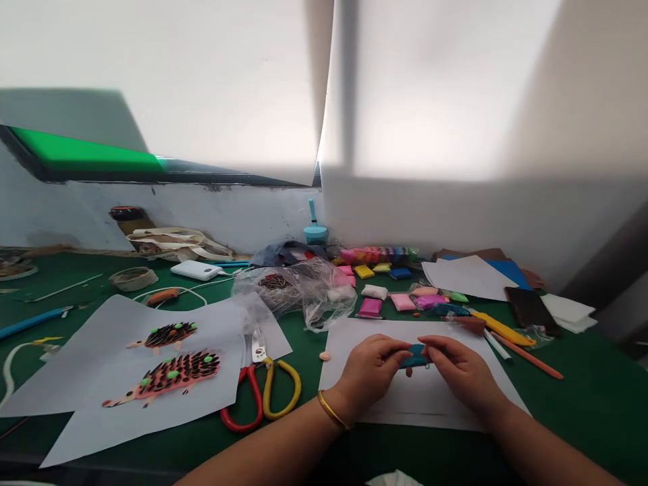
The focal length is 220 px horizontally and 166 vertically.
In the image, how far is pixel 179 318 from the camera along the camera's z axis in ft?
1.655

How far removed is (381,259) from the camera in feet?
2.262

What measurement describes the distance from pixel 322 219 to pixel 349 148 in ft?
0.940

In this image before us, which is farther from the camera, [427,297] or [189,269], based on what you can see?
[189,269]

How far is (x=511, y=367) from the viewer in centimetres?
33.6

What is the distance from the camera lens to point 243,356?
16.55 inches

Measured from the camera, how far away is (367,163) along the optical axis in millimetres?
578

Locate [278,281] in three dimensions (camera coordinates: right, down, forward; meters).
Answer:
(-0.121, 0.144, 0.619)

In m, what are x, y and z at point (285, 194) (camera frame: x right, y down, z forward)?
(-0.116, -0.203, 0.704)

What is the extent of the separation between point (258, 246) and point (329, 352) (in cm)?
58.5

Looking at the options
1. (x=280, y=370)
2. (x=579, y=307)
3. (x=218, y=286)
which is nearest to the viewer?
(x=280, y=370)

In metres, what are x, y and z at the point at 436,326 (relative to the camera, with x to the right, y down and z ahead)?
(0.250, 0.246, 0.443)

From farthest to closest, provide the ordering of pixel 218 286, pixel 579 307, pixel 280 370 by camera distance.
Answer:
1. pixel 218 286
2. pixel 579 307
3. pixel 280 370

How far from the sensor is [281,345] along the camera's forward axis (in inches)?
17.22

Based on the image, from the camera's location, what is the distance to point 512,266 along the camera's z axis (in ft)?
2.021

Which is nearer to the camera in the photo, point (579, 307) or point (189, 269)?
point (579, 307)

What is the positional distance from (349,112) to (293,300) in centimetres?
62.2

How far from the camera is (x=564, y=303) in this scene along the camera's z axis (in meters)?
0.449

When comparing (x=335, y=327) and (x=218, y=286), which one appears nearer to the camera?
(x=335, y=327)

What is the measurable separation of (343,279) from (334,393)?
31.9 cm

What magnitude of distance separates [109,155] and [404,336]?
101.5 centimetres

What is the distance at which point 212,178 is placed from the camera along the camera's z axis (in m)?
0.720

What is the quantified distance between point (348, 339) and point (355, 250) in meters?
0.337
